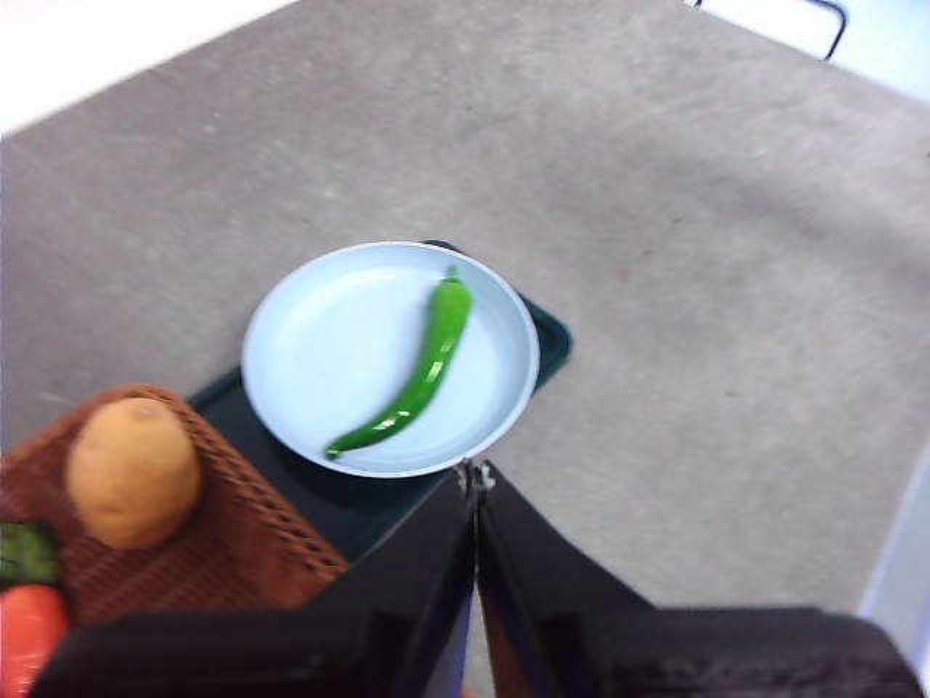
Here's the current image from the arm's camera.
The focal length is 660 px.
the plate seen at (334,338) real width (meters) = 0.204
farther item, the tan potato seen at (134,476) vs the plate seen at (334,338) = plate
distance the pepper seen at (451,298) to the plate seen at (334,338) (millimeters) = 92
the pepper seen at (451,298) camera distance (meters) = 0.495
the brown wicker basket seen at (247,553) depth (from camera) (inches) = 14.8
